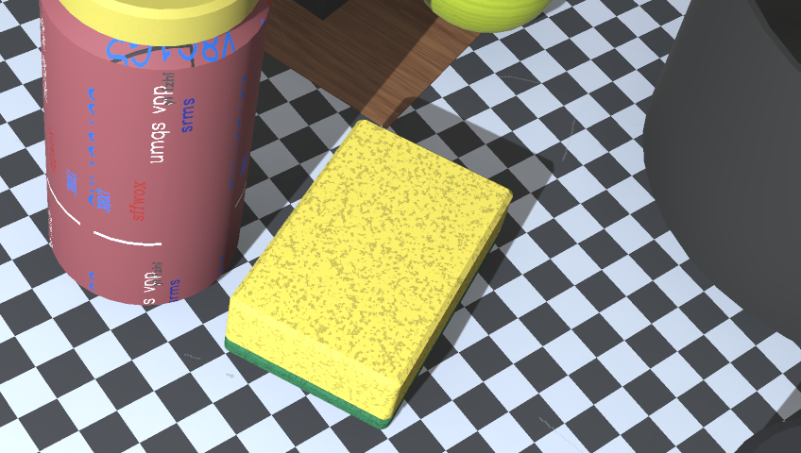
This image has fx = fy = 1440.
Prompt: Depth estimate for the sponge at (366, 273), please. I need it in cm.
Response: 51.2 cm

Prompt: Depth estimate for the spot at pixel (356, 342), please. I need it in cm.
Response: 49.4 cm

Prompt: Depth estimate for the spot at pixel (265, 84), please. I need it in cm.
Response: 60.1 cm

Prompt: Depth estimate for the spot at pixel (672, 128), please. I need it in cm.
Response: 57.7 cm

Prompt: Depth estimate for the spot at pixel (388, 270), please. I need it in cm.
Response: 51.5 cm

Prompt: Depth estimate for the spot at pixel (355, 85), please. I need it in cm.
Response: 60.8 cm

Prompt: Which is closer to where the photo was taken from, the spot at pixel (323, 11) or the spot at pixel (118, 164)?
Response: the spot at pixel (118, 164)

